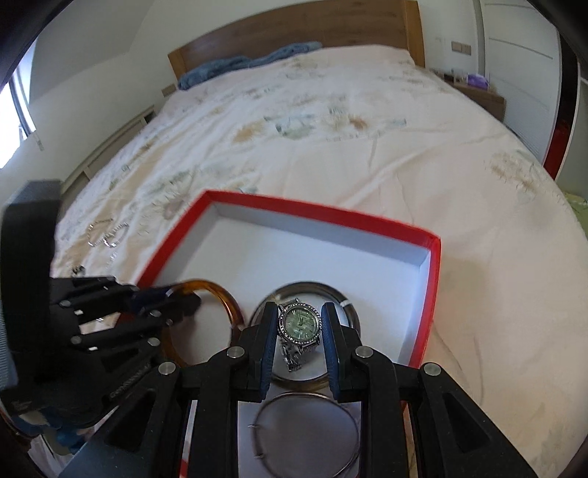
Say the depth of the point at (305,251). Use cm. approx. 18.1 cm
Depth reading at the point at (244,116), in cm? approx. 45.9 cm
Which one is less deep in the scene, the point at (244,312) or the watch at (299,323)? the watch at (299,323)
